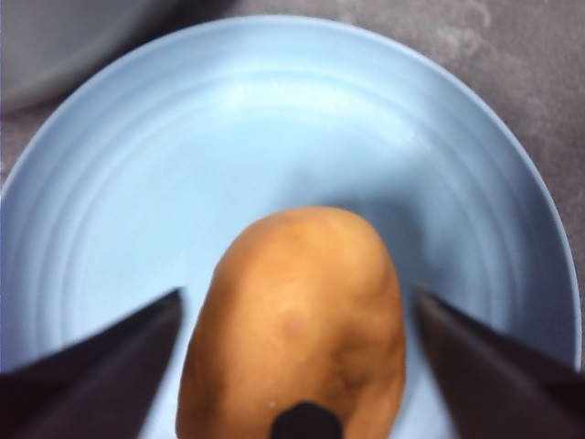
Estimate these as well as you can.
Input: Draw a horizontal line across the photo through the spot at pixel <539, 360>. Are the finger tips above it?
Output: Yes.
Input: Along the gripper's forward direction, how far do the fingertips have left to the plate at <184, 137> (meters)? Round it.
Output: 0.05
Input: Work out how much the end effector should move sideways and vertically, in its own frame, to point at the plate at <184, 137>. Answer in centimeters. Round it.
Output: left: 5 / up: 4
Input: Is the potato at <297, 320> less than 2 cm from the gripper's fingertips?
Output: No.
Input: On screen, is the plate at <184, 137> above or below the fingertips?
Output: Above.
